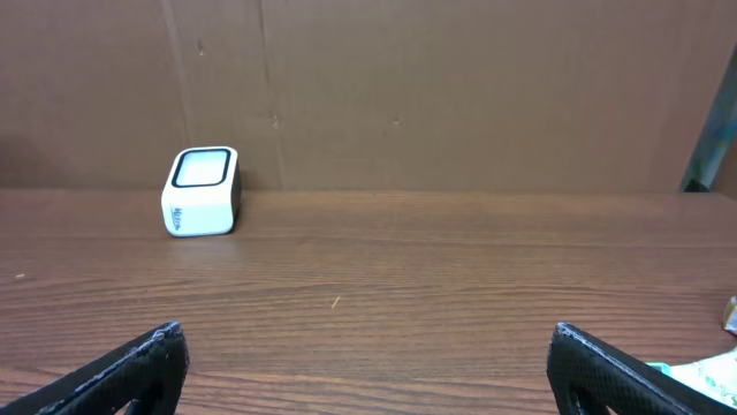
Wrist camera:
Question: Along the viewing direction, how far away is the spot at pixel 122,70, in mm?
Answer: 583 millimeters.

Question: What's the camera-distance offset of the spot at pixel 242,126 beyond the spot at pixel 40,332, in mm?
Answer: 258 millimeters.

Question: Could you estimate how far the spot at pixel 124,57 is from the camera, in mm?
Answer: 574 millimeters.

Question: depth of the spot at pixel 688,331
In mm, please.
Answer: 342 millimeters.

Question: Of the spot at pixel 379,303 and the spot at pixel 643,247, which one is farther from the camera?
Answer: The spot at pixel 643,247.

